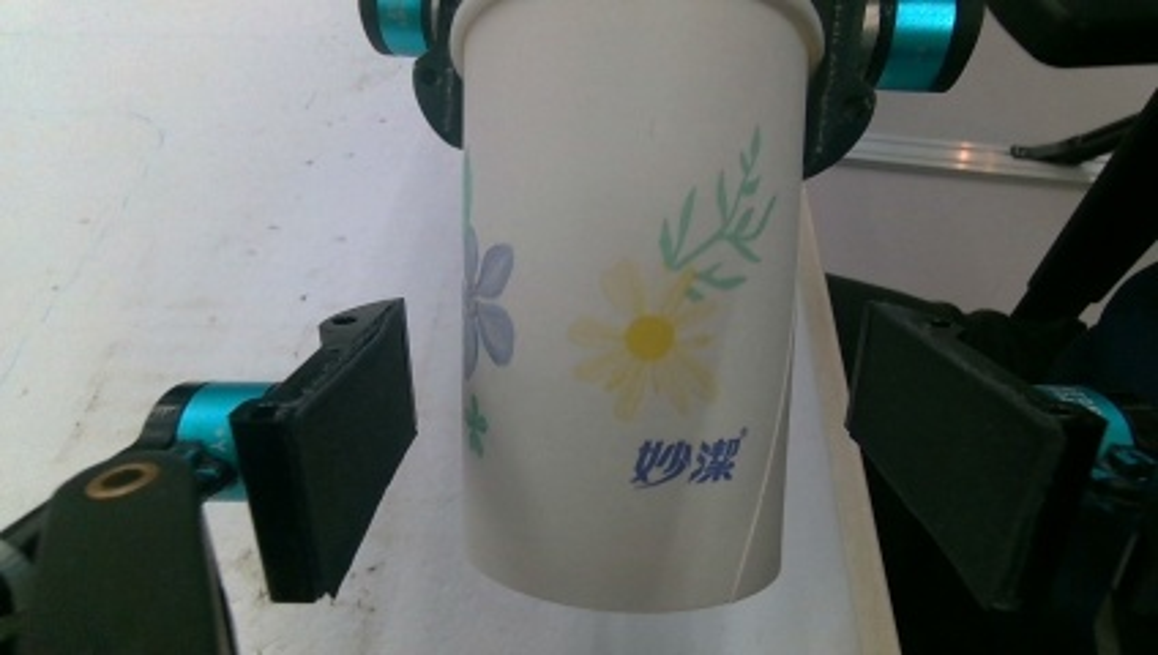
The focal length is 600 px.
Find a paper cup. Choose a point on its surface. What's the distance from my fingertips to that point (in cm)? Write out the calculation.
Where the fingertips would meet: at (629, 366), depth ≈ 11.4 cm
Paper cup: at (637, 96), depth ≈ 7.8 cm
Forward = object depth − fingertip depth = 7.8 − 11.4 = -3.6 cm
Right of the fingertips ≈ -0.2 cm
Down from the fingertips ≈ -3.8 cm
Straight-line distance = √(forward² + right² + down²) = √((-3.6)² + (-0.2)² + (-3.8)²) = 5.2 cm
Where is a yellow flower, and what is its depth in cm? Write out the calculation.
Location: (648, 347)
Opposite edges: (572, 341), (711, 341)
Apparent size = 711 − 572 = 139 px
Real size ≈ 1.9 cm
Distance from the camera = focal length × real size ÷ apparent size = 600 × 1.9 ÷ 139 = 8.2 cm
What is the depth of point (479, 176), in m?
0.089
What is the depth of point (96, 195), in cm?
27.4
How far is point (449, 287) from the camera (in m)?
0.239
